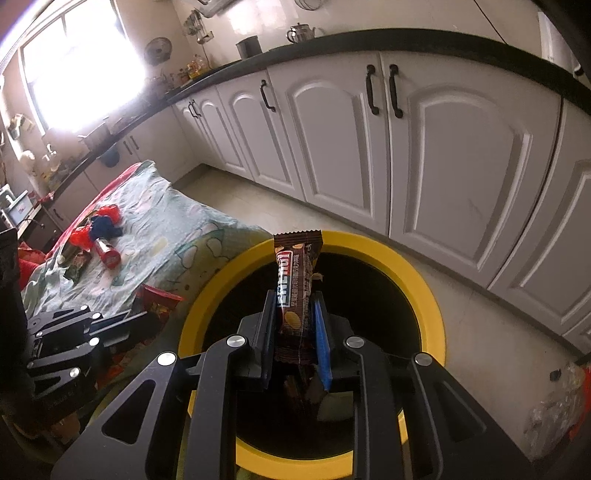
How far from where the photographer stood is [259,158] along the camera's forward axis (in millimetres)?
1028

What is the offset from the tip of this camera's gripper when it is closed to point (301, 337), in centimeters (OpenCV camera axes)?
(0.3, 0.9, -2.7)

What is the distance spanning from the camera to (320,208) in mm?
1035

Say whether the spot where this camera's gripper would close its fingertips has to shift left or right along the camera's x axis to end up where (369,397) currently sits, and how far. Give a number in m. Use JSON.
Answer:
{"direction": "right", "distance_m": 0.021}

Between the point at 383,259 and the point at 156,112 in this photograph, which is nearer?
the point at 383,259

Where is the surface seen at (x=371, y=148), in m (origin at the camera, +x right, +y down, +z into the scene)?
(0.206, -0.252, 0.545)

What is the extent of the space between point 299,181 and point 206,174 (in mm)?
1117

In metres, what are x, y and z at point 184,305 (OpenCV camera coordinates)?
(-0.132, 0.075, 0.243)

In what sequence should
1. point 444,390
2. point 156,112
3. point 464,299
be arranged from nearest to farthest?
point 444,390, point 464,299, point 156,112

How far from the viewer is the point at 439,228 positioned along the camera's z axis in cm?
54.1

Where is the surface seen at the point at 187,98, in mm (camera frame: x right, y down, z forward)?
(-660, -896, 1077)

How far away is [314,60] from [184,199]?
472mm

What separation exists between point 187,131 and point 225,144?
0.57 metres

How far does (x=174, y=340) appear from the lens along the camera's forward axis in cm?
24.4

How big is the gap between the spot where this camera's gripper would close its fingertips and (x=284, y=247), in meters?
0.04

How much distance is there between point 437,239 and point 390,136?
329 mm

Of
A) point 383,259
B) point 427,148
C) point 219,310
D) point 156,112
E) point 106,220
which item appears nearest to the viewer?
point 383,259

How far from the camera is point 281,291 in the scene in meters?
0.12

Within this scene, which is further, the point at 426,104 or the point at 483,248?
the point at 483,248

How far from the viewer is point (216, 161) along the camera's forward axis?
145.7 cm

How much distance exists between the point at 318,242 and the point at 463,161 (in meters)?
0.45

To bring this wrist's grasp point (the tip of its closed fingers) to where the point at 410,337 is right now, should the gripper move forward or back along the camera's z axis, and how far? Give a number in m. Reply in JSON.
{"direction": "forward", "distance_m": 0.068}

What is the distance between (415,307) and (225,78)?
0.97 metres

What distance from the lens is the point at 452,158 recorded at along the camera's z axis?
38.0 centimetres

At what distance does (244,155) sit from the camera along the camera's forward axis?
111.0 centimetres

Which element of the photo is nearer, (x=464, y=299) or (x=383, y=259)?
(x=383, y=259)

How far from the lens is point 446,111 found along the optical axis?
1.047 feet
